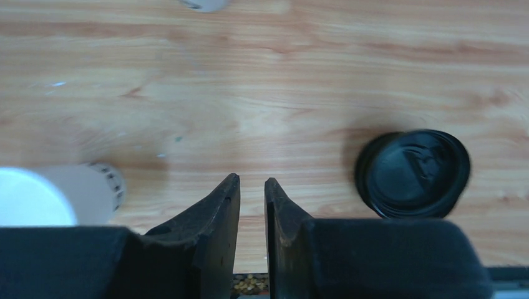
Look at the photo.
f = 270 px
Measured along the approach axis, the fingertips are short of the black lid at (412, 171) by 0.06 m.
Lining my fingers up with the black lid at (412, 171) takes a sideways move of 0.15 m to the right.
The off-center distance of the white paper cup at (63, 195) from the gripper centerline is 0.13 m to the left.
